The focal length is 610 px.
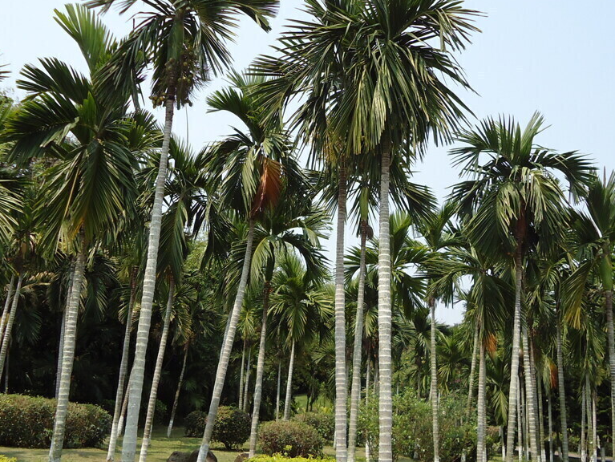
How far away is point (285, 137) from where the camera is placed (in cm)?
1481

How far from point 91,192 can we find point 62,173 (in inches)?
25.8

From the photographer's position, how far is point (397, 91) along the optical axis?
9777 millimetres

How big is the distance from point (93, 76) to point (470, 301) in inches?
501

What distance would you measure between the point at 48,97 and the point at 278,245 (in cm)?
849

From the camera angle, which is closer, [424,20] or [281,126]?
[424,20]

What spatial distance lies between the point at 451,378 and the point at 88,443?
24.3m

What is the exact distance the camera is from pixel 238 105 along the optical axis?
49.6 ft

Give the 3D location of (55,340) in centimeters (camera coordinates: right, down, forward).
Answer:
(-1414, 610, 3497)

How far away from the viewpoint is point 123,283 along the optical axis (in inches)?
1070

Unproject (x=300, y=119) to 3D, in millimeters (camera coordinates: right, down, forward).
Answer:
(-130, -2098, 11328)

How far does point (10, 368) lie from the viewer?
105ft

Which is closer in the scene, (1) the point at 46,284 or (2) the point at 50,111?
(2) the point at 50,111

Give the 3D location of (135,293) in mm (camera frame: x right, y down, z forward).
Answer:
(-5872, 2094, 21061)

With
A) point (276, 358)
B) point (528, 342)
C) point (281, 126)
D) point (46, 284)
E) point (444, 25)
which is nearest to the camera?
point (444, 25)

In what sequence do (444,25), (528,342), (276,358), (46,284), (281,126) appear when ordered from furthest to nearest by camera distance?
(276,358) > (46,284) > (528,342) > (281,126) > (444,25)

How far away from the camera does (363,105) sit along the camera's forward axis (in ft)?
31.8

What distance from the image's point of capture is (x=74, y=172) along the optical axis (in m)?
10.2

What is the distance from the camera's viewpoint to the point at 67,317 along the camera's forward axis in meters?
11.0

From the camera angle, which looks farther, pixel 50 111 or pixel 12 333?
pixel 12 333

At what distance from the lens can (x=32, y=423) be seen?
22.7 m

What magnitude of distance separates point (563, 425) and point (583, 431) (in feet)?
23.2

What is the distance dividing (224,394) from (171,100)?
3508 centimetres
